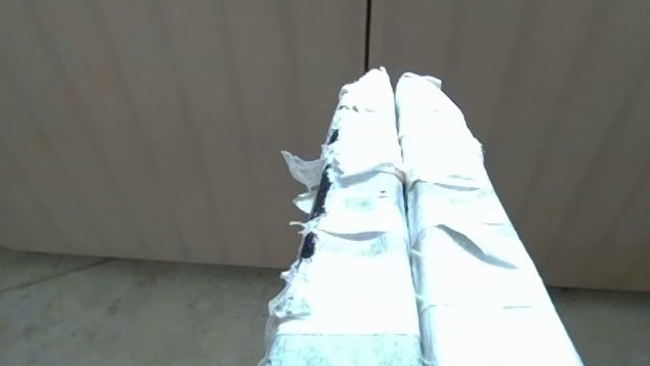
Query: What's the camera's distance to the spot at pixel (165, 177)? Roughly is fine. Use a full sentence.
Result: The depth of the spot at pixel (165, 177) is 65 centimetres.
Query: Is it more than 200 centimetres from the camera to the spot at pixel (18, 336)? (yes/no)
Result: no
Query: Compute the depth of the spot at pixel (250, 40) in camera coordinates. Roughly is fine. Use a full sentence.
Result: The spot at pixel (250, 40) is at a depth of 48 centimetres.
